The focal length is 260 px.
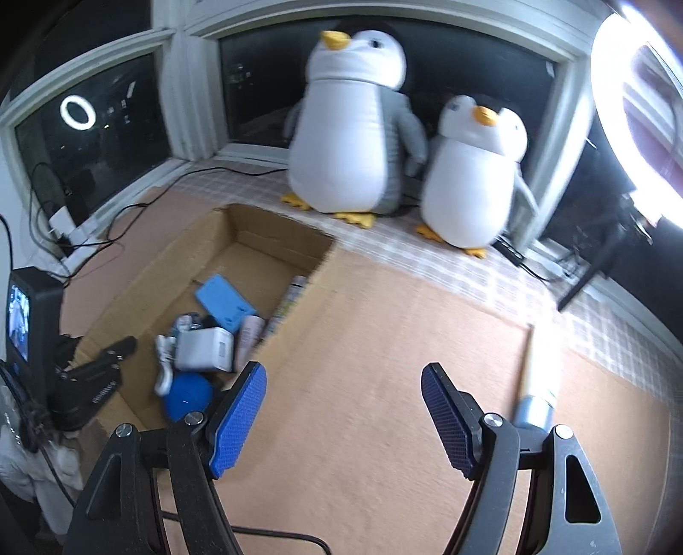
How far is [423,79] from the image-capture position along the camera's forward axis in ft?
0.921

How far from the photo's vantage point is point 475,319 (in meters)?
0.270

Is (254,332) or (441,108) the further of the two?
(441,108)

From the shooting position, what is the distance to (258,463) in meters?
0.175

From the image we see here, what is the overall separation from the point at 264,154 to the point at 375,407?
0.530 m

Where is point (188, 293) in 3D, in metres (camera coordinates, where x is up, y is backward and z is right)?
(0.004, -0.272, -0.182)

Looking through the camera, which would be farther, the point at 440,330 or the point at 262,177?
the point at 262,177

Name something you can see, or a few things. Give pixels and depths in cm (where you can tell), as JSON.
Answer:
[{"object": "ring light", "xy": [636, 111]}, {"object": "silver cap", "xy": [534, 413], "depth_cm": 17.4}, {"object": "box", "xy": [295, 308], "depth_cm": 19.9}]

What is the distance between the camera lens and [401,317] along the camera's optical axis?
26.9 centimetres

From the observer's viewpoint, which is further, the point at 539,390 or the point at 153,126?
the point at 153,126

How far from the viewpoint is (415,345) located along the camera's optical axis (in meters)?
0.249

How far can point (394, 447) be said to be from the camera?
0.620ft

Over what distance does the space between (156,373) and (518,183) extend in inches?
18.26

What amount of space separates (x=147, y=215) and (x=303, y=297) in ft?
1.361

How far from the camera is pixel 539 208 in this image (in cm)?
28.8

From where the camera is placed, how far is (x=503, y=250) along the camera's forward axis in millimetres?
344

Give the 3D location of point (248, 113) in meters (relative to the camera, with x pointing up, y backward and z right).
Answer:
(0.413, -0.461, -0.214)

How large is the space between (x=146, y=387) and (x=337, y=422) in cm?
19.1
